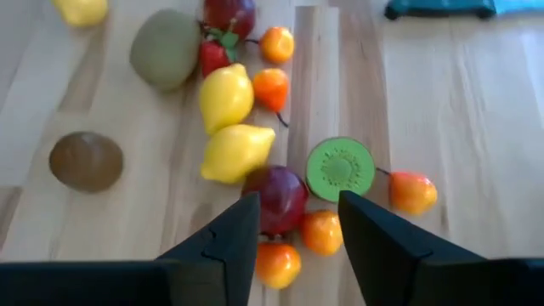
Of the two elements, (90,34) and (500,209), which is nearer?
(500,209)

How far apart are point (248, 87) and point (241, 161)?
64mm

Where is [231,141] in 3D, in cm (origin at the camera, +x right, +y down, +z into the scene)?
(-3.3, -0.9, 20.0)

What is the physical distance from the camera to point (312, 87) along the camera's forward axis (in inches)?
9.99

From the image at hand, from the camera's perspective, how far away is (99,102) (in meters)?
0.252

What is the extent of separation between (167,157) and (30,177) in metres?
0.119

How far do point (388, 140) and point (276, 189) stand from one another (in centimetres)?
11.5

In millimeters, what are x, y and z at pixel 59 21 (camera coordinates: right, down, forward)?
(-224, -135, 279)

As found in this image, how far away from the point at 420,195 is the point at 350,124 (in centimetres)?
8.2

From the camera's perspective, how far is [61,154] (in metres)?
0.206

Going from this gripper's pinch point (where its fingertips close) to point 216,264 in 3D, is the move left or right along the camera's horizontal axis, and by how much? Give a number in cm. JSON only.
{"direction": "left", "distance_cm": 2.3}

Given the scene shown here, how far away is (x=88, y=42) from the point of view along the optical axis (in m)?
0.271

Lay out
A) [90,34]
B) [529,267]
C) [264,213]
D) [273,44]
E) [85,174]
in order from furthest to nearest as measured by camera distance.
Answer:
1. [90,34]
2. [273,44]
3. [85,174]
4. [264,213]
5. [529,267]

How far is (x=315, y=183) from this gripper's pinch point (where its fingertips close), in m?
0.088

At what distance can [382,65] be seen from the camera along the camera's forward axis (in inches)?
10.22

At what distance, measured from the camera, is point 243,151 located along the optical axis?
0.650ft

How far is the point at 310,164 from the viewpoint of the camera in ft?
0.655

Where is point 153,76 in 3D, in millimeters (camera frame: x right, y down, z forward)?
(-101, -62, 223)

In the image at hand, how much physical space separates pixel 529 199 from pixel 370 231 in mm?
230

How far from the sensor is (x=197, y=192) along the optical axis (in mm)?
227

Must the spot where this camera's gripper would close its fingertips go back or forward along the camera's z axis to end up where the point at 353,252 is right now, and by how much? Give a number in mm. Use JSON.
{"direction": "back", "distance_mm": 19}

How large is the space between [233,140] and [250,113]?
5.4cm

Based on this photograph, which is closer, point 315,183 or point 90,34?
point 315,183

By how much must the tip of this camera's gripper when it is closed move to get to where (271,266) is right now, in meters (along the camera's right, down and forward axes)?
(-0.015, 0.058, 0.075)

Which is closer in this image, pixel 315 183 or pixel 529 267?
pixel 529 267

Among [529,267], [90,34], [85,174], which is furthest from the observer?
[90,34]

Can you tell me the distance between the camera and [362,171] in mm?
198
